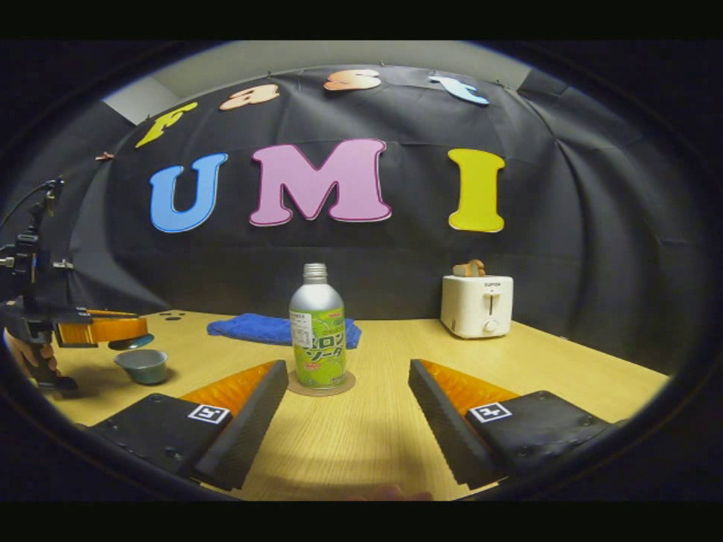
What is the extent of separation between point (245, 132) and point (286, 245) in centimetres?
42.9

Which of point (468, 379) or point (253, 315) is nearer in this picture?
point (468, 379)

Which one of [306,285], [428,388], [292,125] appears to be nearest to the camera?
[428,388]

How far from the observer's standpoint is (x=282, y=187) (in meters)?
0.571

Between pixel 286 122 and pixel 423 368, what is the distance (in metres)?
0.743

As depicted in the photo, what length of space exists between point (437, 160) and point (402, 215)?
207mm

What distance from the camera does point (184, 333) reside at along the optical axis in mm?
452

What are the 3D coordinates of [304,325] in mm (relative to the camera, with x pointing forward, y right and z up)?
(271, -67, -73)

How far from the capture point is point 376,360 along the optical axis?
38.4cm

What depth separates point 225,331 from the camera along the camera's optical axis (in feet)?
1.542

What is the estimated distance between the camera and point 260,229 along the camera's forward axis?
23.28 inches

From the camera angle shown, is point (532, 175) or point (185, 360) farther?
point (532, 175)

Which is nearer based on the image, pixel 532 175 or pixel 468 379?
pixel 468 379

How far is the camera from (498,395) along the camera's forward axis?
0.291ft

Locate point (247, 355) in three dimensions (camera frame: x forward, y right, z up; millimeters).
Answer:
(382, -210, -178)

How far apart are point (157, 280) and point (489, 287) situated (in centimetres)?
91.9

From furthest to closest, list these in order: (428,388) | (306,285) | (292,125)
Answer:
(292,125), (306,285), (428,388)

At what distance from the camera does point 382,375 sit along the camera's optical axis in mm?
326

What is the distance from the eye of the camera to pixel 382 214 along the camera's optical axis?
1.932 ft

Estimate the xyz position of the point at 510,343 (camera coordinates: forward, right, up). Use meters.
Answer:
(0.413, 0.315, -0.169)

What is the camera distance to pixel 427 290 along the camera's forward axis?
63.8 cm

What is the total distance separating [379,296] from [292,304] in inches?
15.15

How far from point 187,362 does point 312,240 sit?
1.431 feet
